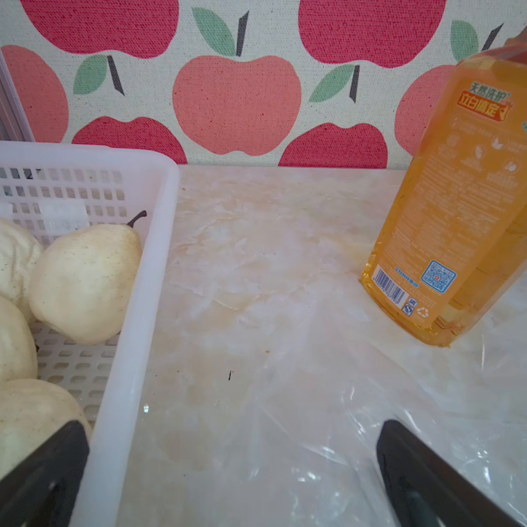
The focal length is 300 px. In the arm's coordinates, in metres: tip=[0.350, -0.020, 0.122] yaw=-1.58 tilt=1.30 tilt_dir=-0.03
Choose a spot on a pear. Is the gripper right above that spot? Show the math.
Pear: at (83, 277)
Going straight down, the gripper lands at: (227, 515)
Error right in the image: about -0.094 m
Error up in the image: about 0.100 m
Image right, in the arm's axes = (cos(yaw), sin(yaw)) = (cos(-1.58), sin(-1.58)) = (-0.009, -1.000)
Image up, in the arm's axes = (-sin(yaw), cos(yaw)) = (1.000, -0.009)
Move = error right * image right + error up * image up = -0.094 * (-0.009, -1.000) + 0.100 * (1.000, -0.009) = (0.101, 0.093) m
Target = tip + move = (0.350, -0.020) + (0.101, 0.093) = (0.451, 0.073) m
Distance to move = sqrt(0.101^2 + 0.093^2) = 0.137 m
Lined up (within 0.02 m)? 0.137 >= 0.02, so no
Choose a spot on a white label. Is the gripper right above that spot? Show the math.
White label: at (65, 215)
Going straight down, the gripper lands at: (227, 515)
Error right in the image: about -0.143 m
Error up in the image: about 0.183 m
Image right, in the arm's axes = (cos(yaw), sin(yaw)) = (cos(-1.58), sin(-1.58)) = (-0.009, -1.000)
Image up, in the arm's axes = (-sin(yaw), cos(yaw)) = (1.000, -0.009)
Move = error right * image right + error up * image up = -0.143 * (-0.009, -1.000) + 0.183 * (1.000, -0.009) = (0.184, 0.141) m
Target = tip + move = (0.350, -0.020) + (0.184, 0.141) = (0.534, 0.121) m
Distance to move = sqrt(0.184^2 + 0.141^2) = 0.232 m
Lined up (within 0.02 m)? 0.232 >= 0.02, so no
